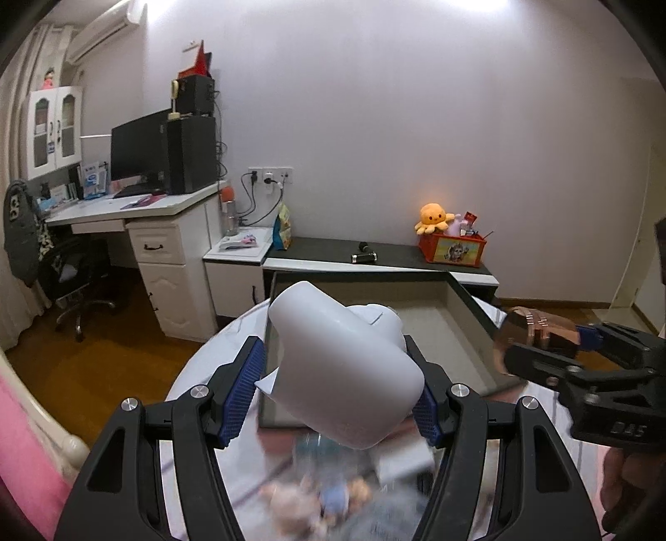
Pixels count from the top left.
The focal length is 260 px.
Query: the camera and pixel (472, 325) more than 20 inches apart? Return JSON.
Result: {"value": false}
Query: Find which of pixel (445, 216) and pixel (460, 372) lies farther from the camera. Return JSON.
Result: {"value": "pixel (445, 216)"}
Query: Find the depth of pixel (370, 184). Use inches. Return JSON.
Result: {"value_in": 50.2}
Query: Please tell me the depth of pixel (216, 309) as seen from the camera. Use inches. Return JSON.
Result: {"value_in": 49.8}
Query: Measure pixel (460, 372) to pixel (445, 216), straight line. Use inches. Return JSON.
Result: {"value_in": 41.9}
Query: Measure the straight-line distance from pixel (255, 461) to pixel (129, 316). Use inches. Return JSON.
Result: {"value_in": 64.1}
